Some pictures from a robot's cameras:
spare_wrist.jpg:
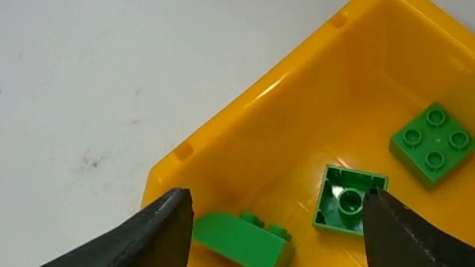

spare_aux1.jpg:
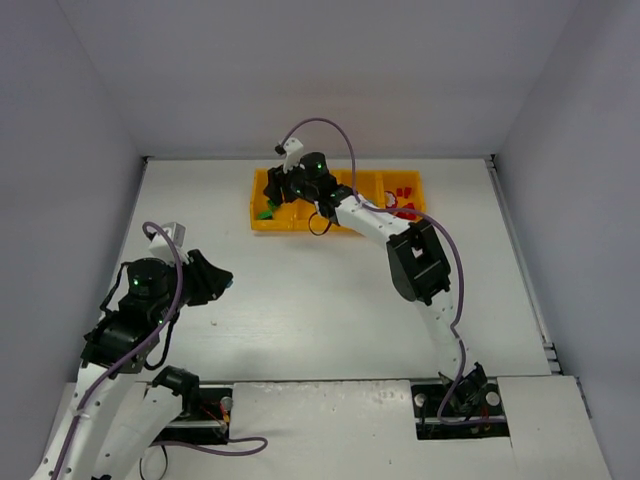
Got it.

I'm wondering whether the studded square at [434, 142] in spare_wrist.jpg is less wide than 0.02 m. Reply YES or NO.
NO
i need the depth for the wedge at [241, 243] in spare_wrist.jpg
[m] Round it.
0.24 m
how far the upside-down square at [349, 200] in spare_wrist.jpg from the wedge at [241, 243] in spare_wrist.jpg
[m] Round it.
0.06 m
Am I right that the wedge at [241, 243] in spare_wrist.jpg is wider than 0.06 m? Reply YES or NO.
NO
